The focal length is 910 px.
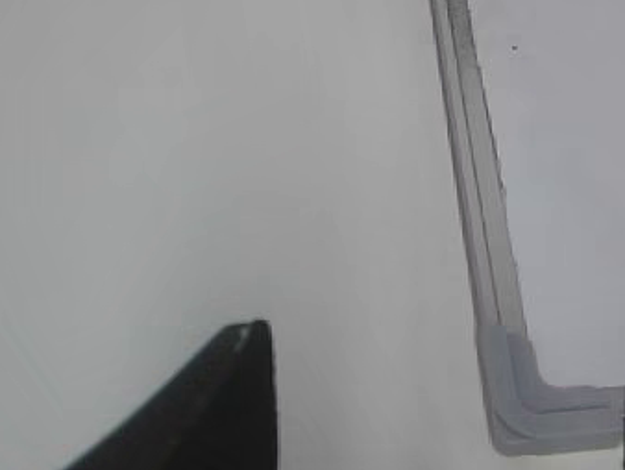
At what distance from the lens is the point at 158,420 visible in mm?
95

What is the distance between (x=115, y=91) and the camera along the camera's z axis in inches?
18.71

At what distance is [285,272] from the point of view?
0.405 m

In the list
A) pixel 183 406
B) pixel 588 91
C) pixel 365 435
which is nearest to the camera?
pixel 183 406

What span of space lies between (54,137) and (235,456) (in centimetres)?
38.3

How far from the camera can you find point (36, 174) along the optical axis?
45.1 cm

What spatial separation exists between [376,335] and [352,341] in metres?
0.010

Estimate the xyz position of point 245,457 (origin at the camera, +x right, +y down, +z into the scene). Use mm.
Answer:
(-7, 25, 108)

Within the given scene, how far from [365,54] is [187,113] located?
96mm

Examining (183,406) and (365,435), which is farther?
(365,435)

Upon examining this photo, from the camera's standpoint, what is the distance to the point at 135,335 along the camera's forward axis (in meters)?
0.397

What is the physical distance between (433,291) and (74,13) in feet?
0.860

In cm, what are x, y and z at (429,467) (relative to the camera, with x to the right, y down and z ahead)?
(4.5, 8.7, 35.1)

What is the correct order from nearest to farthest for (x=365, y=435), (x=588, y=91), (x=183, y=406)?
(x=183, y=406), (x=365, y=435), (x=588, y=91)

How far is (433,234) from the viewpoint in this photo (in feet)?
1.331

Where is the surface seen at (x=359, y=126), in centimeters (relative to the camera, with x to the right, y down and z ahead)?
(2.3, -5.3, 44.4)

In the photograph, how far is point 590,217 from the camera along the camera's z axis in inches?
15.69

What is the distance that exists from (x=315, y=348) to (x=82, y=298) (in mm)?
105

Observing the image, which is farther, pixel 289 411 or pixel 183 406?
pixel 289 411

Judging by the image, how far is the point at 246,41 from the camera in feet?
1.590

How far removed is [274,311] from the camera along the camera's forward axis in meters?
0.395

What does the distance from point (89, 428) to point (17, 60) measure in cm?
21.5

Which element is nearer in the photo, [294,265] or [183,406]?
[183,406]
